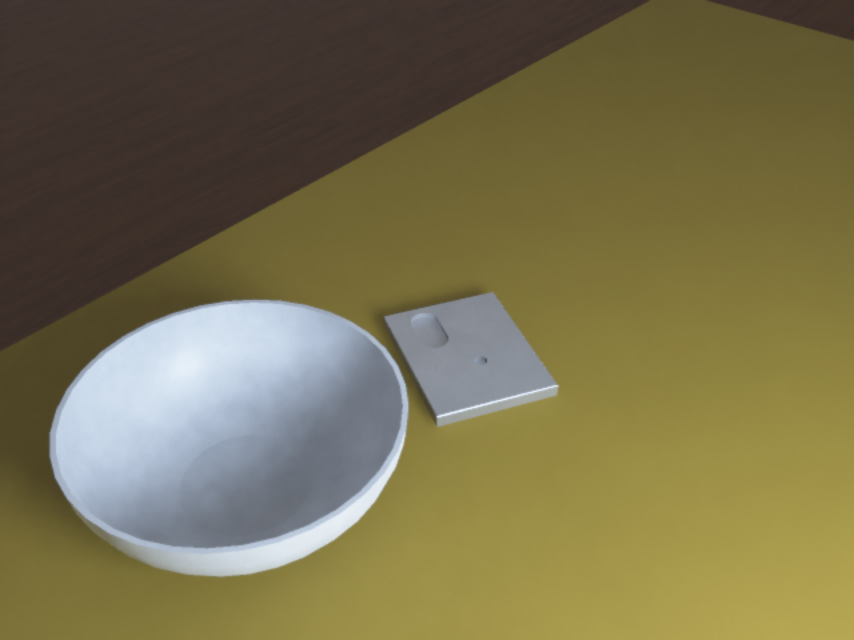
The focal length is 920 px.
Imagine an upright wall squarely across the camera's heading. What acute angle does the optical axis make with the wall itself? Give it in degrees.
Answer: 50
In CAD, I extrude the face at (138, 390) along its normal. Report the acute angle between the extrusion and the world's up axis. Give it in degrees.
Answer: 57
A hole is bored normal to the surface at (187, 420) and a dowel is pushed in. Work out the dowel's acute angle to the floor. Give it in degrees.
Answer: 55
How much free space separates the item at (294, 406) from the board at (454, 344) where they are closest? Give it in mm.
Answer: 44
